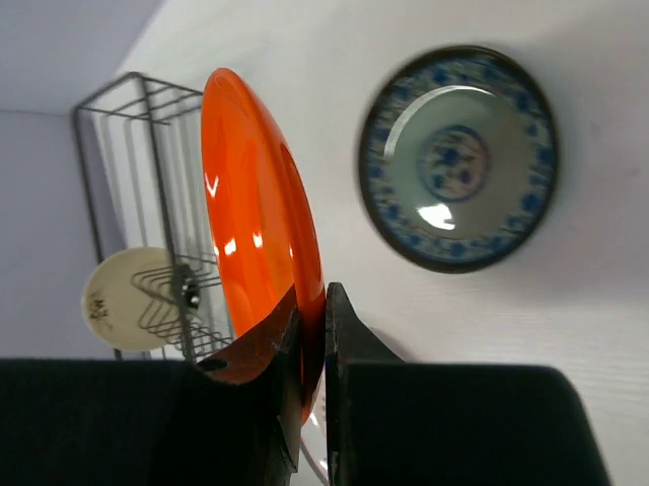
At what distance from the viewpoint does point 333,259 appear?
383 millimetres

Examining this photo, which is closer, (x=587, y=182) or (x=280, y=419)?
(x=280, y=419)

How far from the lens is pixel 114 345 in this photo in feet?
1.75

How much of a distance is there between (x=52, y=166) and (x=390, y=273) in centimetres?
78.2

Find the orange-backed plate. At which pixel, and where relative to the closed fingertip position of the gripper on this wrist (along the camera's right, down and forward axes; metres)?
(254,224), offset (-0.035, -0.027, 0.055)

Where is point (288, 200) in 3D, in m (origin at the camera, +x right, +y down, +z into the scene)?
(-0.013, -0.011, 0.116)

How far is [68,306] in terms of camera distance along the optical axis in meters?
0.78

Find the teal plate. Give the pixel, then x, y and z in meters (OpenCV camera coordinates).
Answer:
[456,156], at (0.085, -0.058, 0.274)

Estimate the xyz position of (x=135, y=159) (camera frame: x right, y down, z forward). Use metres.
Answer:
(-0.343, -0.140, 0.685)

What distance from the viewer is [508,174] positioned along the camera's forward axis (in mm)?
251

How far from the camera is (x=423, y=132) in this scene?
0.29 meters

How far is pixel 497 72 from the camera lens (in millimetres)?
243

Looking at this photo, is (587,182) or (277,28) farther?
(277,28)

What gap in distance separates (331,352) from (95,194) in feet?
2.98

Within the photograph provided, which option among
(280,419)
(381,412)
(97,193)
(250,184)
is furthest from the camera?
(97,193)

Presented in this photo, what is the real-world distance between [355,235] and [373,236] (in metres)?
0.02

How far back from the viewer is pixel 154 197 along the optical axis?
2.149 feet

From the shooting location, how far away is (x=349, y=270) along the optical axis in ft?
1.21

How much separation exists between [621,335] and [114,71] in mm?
780
